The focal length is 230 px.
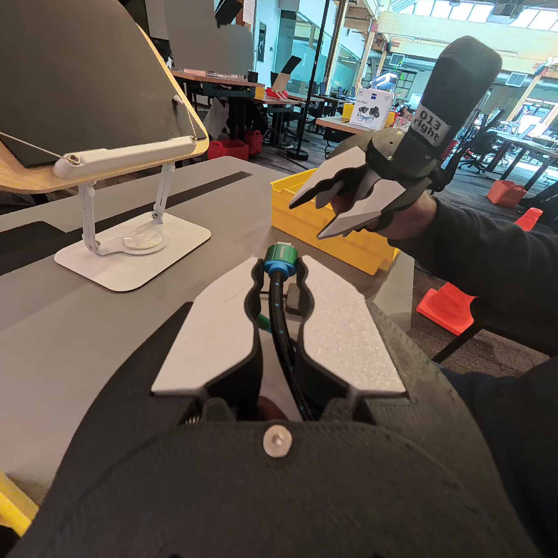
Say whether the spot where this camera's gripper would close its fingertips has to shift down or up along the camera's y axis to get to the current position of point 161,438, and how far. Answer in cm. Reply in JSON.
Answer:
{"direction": "down", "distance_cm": 4.4}

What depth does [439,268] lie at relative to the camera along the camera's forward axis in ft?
1.115

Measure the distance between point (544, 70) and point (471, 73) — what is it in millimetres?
7893

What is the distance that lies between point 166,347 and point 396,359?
0.233 ft

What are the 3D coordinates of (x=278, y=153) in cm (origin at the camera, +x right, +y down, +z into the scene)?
(-0.7, -208.6, 388.4)

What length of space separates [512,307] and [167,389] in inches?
17.13

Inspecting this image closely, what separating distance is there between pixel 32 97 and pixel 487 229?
0.550 metres

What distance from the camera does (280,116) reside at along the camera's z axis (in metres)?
3.858

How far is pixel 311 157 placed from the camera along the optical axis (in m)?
4.015

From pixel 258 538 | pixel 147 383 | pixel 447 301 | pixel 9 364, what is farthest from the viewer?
pixel 447 301

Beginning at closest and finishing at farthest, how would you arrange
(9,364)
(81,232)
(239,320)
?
(239,320) → (9,364) → (81,232)

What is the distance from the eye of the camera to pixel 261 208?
0.643 metres

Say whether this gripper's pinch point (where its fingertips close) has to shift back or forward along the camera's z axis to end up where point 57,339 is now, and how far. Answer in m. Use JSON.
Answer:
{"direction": "forward", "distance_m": 0.140}

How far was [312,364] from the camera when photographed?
0.226ft

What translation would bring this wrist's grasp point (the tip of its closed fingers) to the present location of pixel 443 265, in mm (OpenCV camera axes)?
(234, -9, 191)

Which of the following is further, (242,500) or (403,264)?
(403,264)

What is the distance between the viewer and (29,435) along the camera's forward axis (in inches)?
8.39

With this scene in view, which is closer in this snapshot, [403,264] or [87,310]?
[87,310]

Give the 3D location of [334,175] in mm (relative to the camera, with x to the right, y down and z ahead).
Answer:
(55, -103, 233)

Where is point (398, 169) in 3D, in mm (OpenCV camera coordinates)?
(120, -110, 236)

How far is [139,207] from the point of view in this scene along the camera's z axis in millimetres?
544

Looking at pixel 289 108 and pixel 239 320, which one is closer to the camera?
pixel 239 320

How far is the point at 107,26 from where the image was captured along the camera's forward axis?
13.39 inches

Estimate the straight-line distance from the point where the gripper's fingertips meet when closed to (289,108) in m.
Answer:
4.418

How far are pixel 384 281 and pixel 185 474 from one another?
1.605 ft

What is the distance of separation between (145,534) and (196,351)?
0.131 ft

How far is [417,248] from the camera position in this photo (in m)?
0.335
